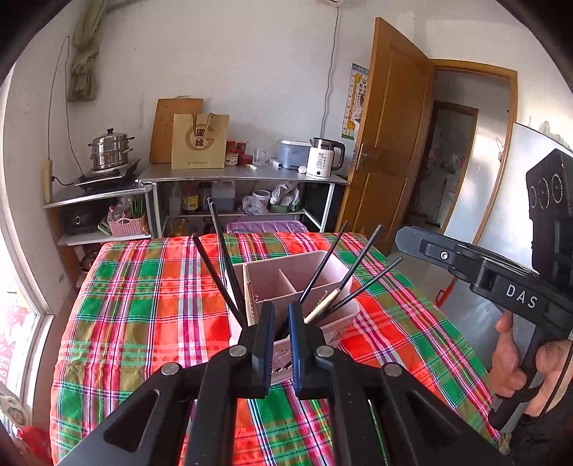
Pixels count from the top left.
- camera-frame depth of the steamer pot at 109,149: 80.4 centimetres
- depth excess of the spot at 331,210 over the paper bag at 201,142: 36.1 centimetres
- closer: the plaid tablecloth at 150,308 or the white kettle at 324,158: The plaid tablecloth
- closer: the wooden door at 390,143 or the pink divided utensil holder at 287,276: The pink divided utensil holder
